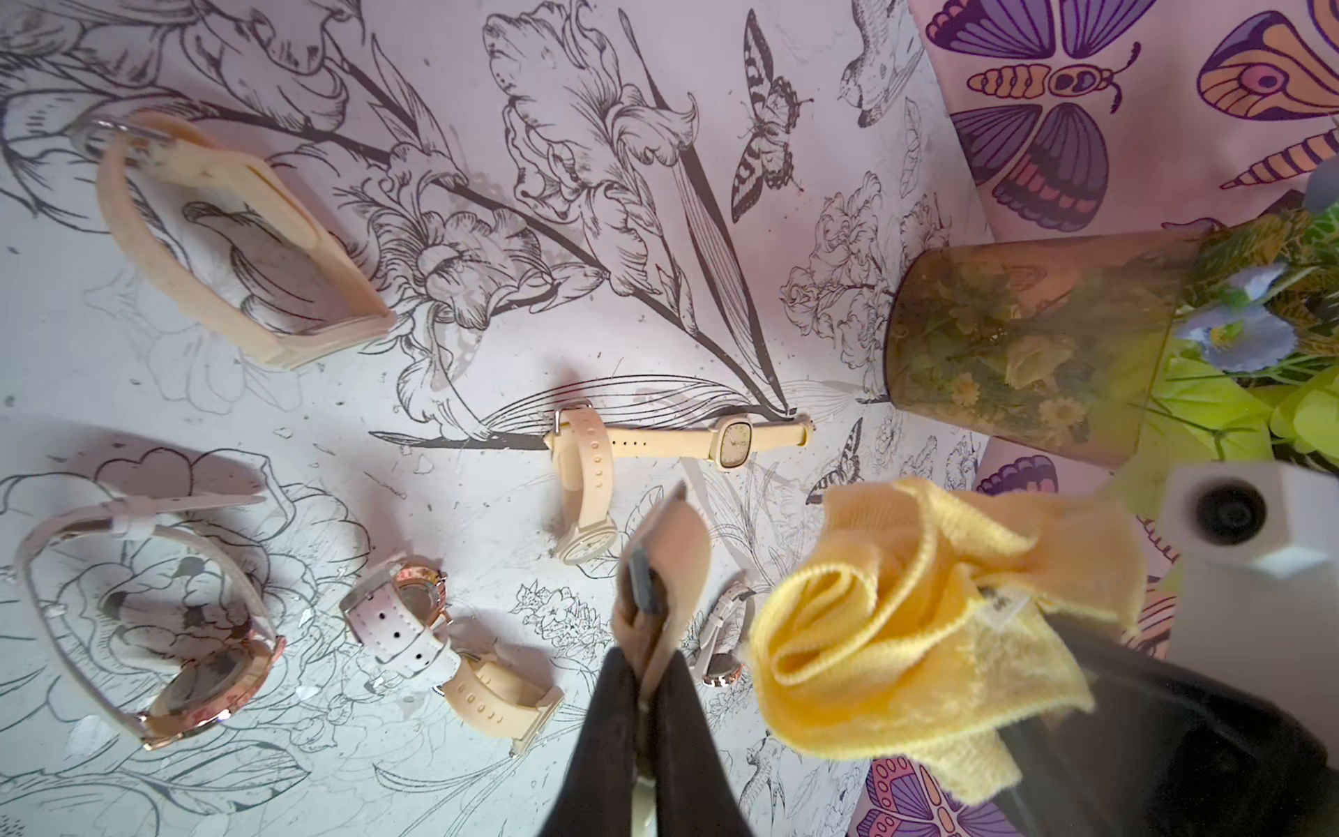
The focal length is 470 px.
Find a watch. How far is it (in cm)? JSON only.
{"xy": [216, 684], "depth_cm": 14.5}
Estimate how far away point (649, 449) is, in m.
0.264
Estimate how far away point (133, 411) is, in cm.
13.9
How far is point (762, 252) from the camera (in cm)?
29.1
